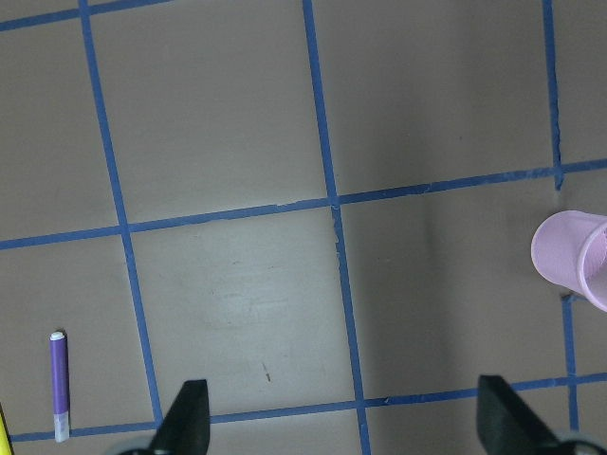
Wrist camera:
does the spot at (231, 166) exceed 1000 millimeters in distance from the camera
no
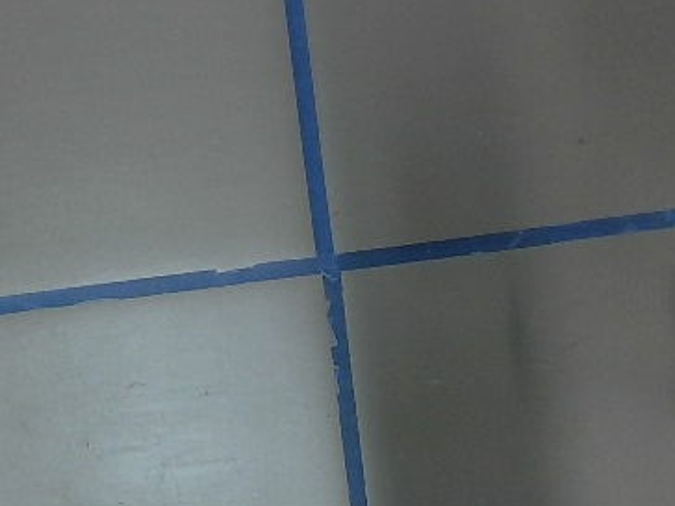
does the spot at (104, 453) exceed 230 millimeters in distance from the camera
yes
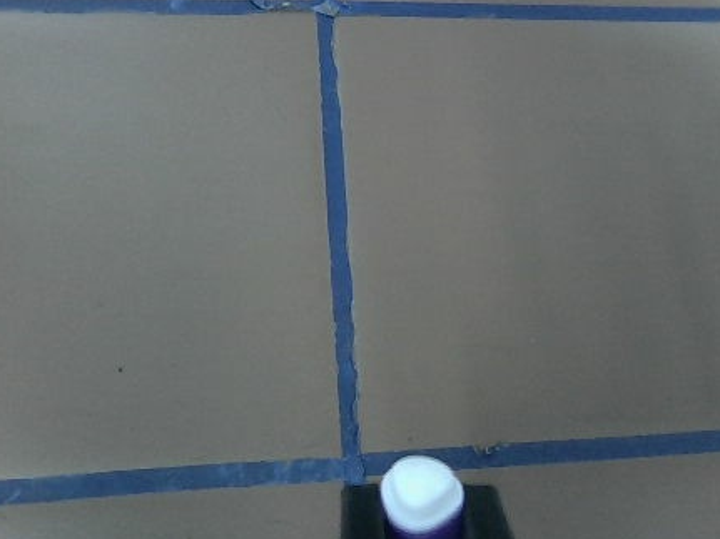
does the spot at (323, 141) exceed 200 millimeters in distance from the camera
yes
